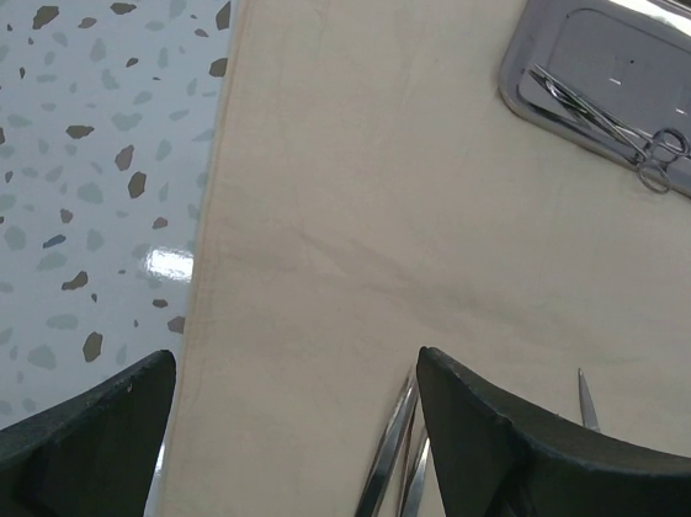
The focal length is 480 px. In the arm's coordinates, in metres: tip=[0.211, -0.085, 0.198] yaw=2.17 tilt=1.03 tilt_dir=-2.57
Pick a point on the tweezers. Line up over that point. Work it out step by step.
Tweezers: at (402, 420)
Spot straight below the gripper: (292, 366)
Error right in the image ≈ 0.075 m
Error up in the image ≈ -0.036 m
Image right, in the arm's axes = (cos(yaw), sin(yaw)) = (cos(2.17), sin(2.17)) = (-0.564, 0.826)
Image up, in the arm's axes = (-sin(yaw), cos(yaw)) = (-0.826, -0.564)
Move = error right × image right + error up × image up = 0.075 × (-0.564, 0.826) + (-0.036) × (-0.826, -0.564) = (-0.013, 0.082) m
Target = tip + move = (0.211, -0.085) + (-0.013, 0.082) = (0.198, -0.003) m
Length of the move = √((-0.013)² + 0.082²) = 0.083 m
Already lined up (within 0.02 m)? 0.083 ≥ 0.02, so no
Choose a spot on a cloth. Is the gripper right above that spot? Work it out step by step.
Cloth: at (391, 217)
Spot straight below the gripper: (292, 366)
Error right in the image ≈ 0.070 m
Error up in the image ≈ 0.108 m
Image right, in the arm's axes = (cos(yaw), sin(yaw)) = (cos(2.17), sin(2.17)) = (-0.564, 0.826)
Image up, in the arm's axes = (-sin(yaw), cos(yaw)) = (-0.826, -0.564)
Move = error right × image right + error up × image up = 0.070 × (-0.564, 0.826) + 0.108 × (-0.826, -0.564) = (-0.129, -0.003) m
Target = tip + move = (0.211, -0.085) + (-0.129, -0.003) = (0.082, -0.088) m
Length of the move = √((-0.129)² + (-0.003)²) = 0.129 m
Lined up (within 0.02 m)? 0.129 ≥ 0.02, so no
